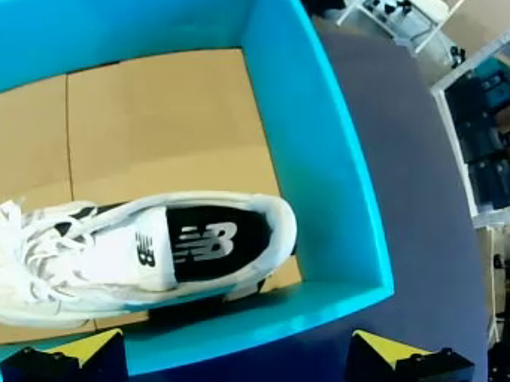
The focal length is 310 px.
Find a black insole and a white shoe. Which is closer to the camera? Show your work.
Black insole: at (212, 236), depth ≈ 21.4 cm
White shoe: at (60, 266), depth ≈ 18.9 cm
Compare the depths: 18.9 < 21.4
Closer: white shoe
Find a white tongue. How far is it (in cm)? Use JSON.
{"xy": [130, 254], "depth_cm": 19.0}
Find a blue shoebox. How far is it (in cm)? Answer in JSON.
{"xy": [60, 26], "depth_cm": 22.2}
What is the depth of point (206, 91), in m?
0.325
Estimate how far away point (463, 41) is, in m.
1.499
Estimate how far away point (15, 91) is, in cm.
27.6
